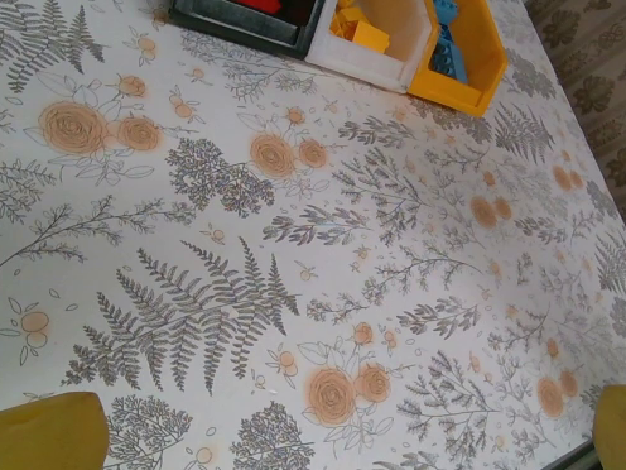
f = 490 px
The z-distance from the camera to pixel (0, 361) is 10.3 in.
Pixel (145, 344) is at a depth of 11.9 in.
The estimated depth of the floral tablecloth near (348, 243) from the camera is 16.4 in.
Measured from the camera, pixel (85, 369) is 11.0 in away.
